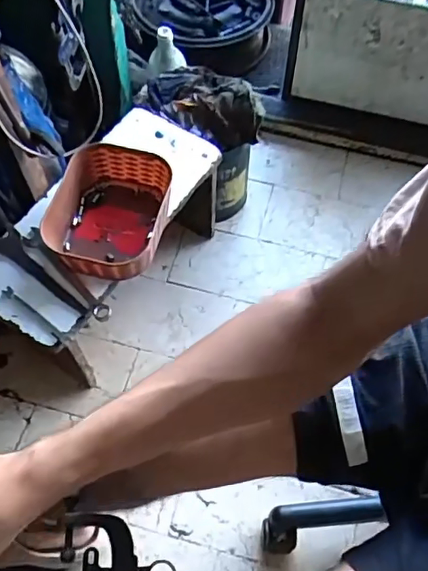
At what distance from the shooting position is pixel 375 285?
1.090ft

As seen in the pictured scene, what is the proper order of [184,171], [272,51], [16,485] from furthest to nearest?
[272,51] → [184,171] → [16,485]

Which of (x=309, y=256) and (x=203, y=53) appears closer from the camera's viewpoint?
(x=309, y=256)

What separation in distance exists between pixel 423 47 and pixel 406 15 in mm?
74

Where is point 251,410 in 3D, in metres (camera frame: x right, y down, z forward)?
(0.028, 0.091, 0.388)

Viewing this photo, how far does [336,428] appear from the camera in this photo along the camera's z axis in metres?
0.50

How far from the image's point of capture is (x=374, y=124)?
1.26 metres

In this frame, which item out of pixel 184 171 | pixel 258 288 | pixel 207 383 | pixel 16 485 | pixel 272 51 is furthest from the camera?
pixel 272 51

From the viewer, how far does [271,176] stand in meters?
1.25

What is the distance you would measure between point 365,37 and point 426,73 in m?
0.15

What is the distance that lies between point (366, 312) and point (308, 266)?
784 millimetres

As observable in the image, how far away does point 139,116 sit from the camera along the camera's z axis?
995mm

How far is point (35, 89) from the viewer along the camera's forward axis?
3.429 feet

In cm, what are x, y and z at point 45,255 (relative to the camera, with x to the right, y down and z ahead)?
(-25.9, -4.5, 84.7)

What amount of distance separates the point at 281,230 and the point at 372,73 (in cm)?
38.7

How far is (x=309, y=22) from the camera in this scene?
114.9 centimetres

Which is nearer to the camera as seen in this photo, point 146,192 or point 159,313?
point 146,192

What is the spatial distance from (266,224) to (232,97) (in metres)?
0.28

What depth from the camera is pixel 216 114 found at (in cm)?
100.9

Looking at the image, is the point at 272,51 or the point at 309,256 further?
the point at 272,51

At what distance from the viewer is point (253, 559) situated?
856 millimetres

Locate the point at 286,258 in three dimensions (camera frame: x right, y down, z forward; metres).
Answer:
(0.151, -0.056, 1.129)

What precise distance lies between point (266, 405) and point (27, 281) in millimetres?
555
